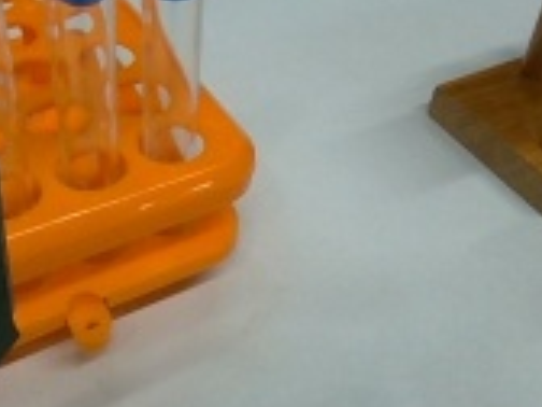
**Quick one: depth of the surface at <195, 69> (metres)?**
0.172m

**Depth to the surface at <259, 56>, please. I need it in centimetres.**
30.8cm

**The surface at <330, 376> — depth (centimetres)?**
20.1cm

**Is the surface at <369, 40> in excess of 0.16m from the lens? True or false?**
true

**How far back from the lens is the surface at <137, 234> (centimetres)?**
18.1cm

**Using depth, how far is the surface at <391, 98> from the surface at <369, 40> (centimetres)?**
4.5cm

